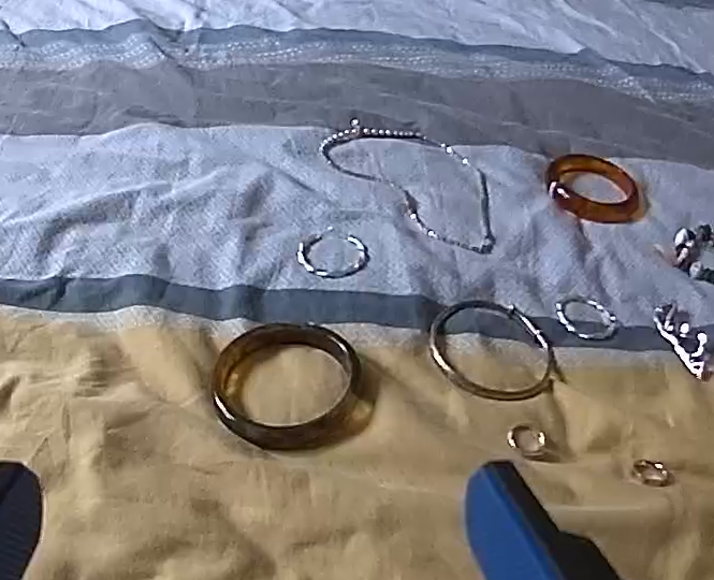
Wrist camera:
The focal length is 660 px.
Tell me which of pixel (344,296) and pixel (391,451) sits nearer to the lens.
Pixel (391,451).
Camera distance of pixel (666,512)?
277mm.
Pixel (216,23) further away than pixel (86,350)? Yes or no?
Yes.
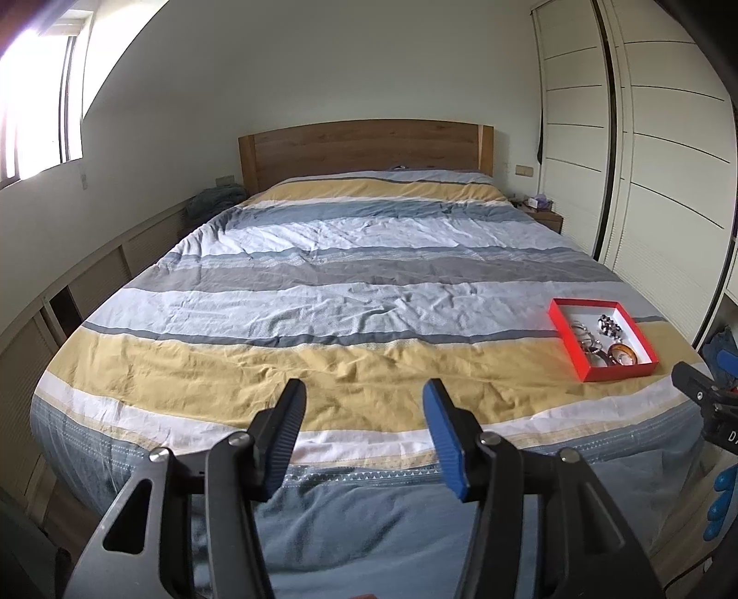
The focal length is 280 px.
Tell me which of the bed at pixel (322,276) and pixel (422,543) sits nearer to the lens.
Pixel (422,543).
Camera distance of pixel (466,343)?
468mm.
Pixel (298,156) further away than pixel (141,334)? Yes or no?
Yes.
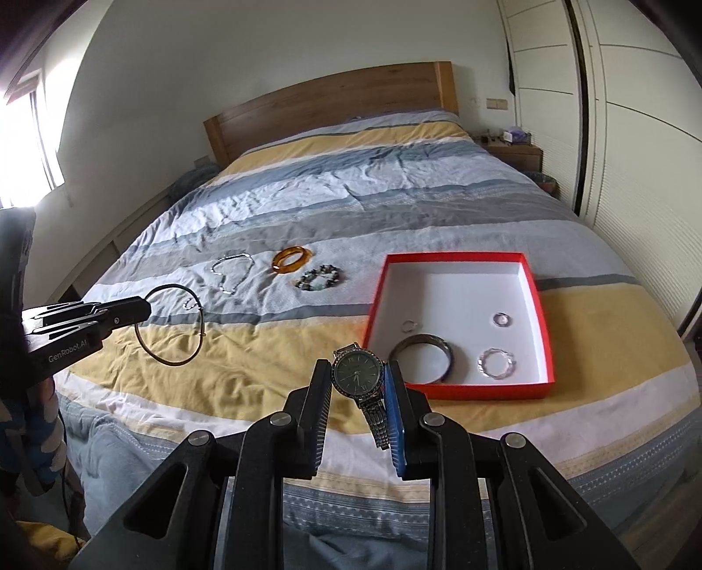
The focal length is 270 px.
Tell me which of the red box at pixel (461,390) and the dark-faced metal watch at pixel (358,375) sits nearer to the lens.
The dark-faced metal watch.
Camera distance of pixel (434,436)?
67mm.
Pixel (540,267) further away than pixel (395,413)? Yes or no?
Yes.
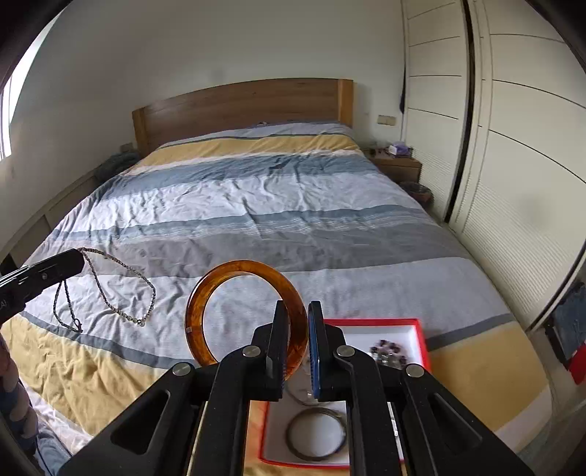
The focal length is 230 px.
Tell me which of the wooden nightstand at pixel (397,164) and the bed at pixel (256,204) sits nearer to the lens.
The bed.
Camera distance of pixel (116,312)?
338mm.
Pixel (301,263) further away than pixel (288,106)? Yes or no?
No.
